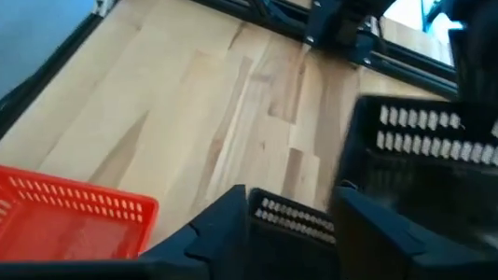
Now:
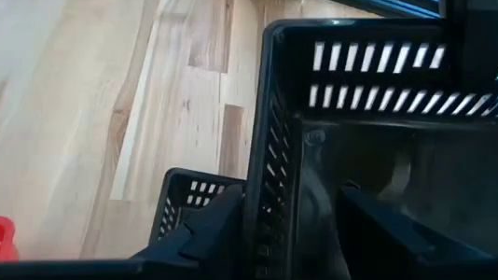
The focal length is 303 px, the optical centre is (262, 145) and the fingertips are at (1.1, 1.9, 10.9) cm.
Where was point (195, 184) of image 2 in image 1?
[266, 201]
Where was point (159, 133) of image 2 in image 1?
[241, 162]
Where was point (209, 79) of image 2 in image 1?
[281, 127]
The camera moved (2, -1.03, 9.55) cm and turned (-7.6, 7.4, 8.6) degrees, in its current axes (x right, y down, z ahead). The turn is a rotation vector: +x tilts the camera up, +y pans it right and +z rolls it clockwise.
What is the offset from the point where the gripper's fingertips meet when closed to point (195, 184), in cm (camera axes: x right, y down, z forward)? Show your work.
In image 1: (266, 201)
Lens distortion: small
With the camera's turn undone = (266, 201) rotated by (7.6, -7.4, -8.6) degrees = (232, 162)
Shift in x = 232 - 195 = 37 px
Pixels from centre = 232 - 262 = -30 px
Depth = (focal length * move right - pixels from centre * move ahead) / shift = (303 * 2 - (-30) * 9.55) / 37 = (606 - (-286.5)) / 37 = 892.5 / 37 = 24.1 cm
Right of the camera = (x - centre x) * depth / focal length = (195 - 262) * 24.1 / 303 = -5.3 cm
Down from the camera = (y - centre y) * depth / focal length = (184 - 145) * 24.1 / 303 = 3.1 cm
Offset = (right, down, depth) - fingertips = (-5.3, 3.1, 24.1) - (1.1, 1.9, 10.9) = (-6.4, 1.2, 13.2) cm
Is that point where the fingertips would close? no
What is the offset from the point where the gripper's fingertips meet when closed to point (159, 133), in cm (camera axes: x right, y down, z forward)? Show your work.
In image 1: (241, 162)
Lens distortion: small
With the camera's turn undone = (241, 162) rotated by (7.6, -7.4, -8.6) degrees = (201, 128)
Shift in x = 201 - 159 = 42 px
Pixels from centre = 201 - 262 = -61 px
Depth = (focal length * move right - pixels from centre * move ahead) / shift = (303 * 2 - (-61) * 9.55) / 42 = (606 - (-582.55)) / 42 = 1188.55 / 42 = 28.3 cm
Right of the camera = (x - centre x) * depth / focal length = (159 - 262) * 28.3 / 303 = -9.6 cm
Down from the camera = (y - centre y) * depth / focal length = (133 - 145) * 28.3 / 303 = -1.1 cm
Offset = (right, down, depth) - fingertips = (-9.6, -1.1, 28.3) - (1.1, 1.9, 10.9) = (-10.7, -3.0, 17.4) cm
Is that point where the fingertips would close? no
